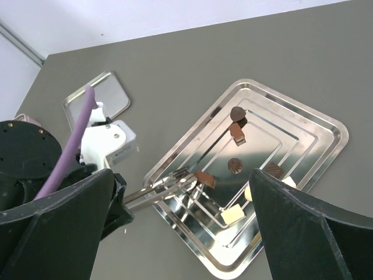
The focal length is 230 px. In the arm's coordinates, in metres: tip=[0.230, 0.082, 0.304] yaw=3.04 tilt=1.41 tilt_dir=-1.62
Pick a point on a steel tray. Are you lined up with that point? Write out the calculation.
Steel tray: pixel (337, 129)
Where the gripper would land if lowered vertically: (236, 235)
Gap right in the image ≈ 0.202 m
Gap up in the image ≈ 0.165 m
Image right, in the arm's axes = (cos(yaw), sin(yaw)) = (cos(3.04), sin(3.04)) = (-0.995, 0.101)
Image up, in the arm's axes = (-sin(yaw), cos(yaw)) = (-0.101, -0.995)
Move = gap right · image right + gap up · image up = 0.202 · (-0.995, 0.101) + 0.165 · (-0.101, -0.995) = (-0.218, -0.144) m
New position = tip + move = (0.230, 0.082) + (-0.218, -0.144) = (0.012, -0.062) m
Length of the move = √((-0.218)² + (-0.144)²) = 0.261 m
Lined up (within 0.02 m)? 0.261 ≥ 0.02, so no
